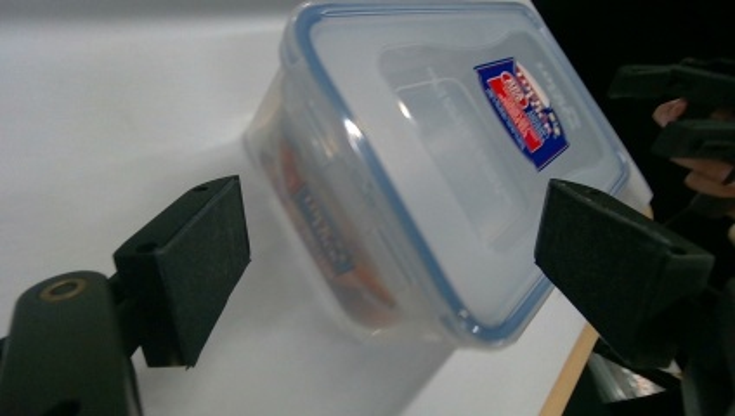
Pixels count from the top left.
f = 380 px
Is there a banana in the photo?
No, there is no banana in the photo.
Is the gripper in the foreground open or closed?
The gripper is open.
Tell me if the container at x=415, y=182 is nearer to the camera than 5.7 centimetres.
no
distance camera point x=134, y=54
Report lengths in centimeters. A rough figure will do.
approximately 15 centimetres
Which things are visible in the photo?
The photo shows a clear plastic container with a blue-edged lid and a label, a white surface, dark gripper fingers, and part of a hand at the right.
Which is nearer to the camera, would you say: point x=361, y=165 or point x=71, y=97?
point x=361, y=165
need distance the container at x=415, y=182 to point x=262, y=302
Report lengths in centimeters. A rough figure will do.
approximately 8 centimetres
